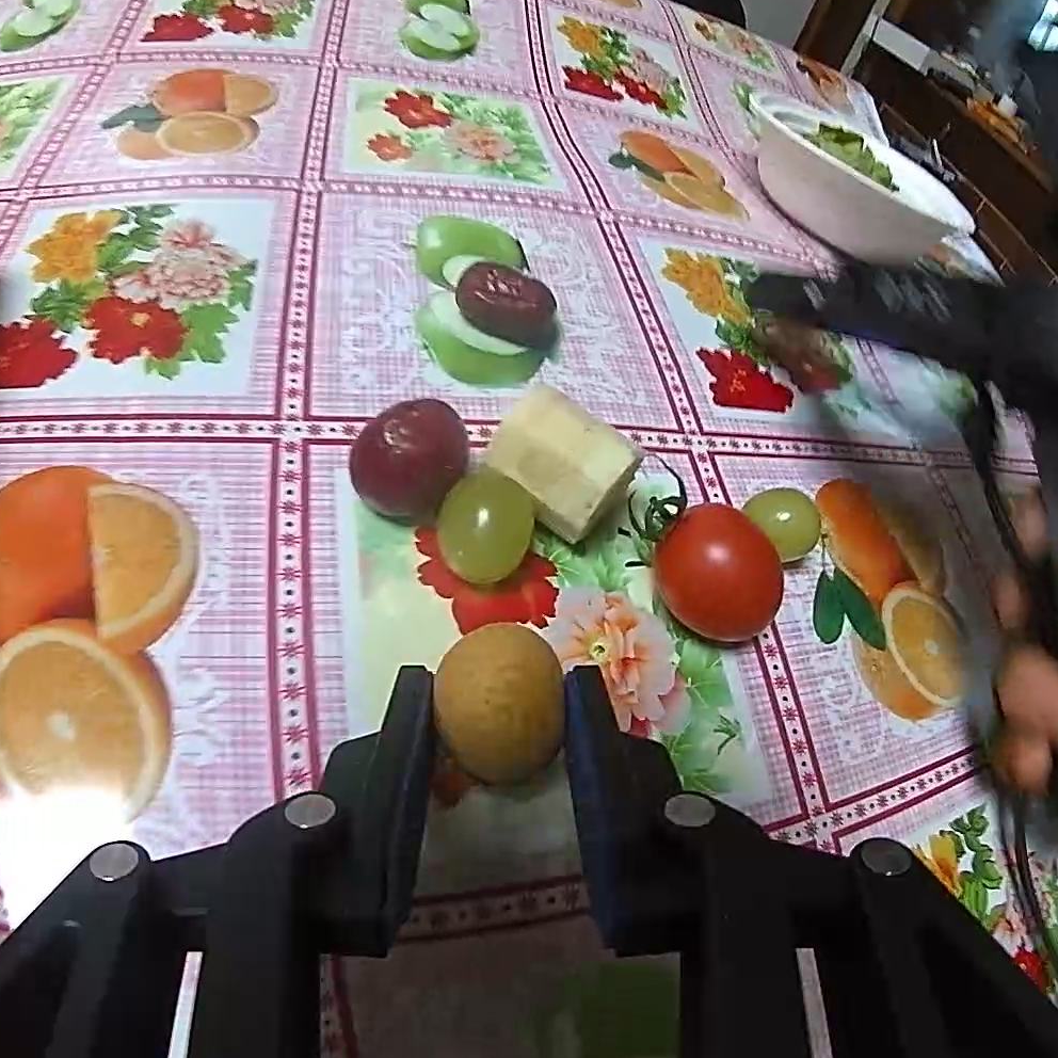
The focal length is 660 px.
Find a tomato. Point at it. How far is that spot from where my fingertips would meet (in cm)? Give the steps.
Where the fingertips would meet: at (495, 688), depth ≈ 13.1 cm
Tomato: at (717, 561), depth ≈ 14.5 cm
Ahead = object depth - fingertip depth = 14.5 - 13.1 = 1.4 cm
Right of the fingertips ≈ 5.1 cm
Down from the fingertips ≈ -2.5 cm
Straight-line distance = √(ahead² + right² + down²) = √(1.4² + 5.1² + (-2.5)²) = 5.8 cm
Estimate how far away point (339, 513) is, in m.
0.159
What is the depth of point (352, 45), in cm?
28.8
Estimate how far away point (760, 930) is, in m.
0.056
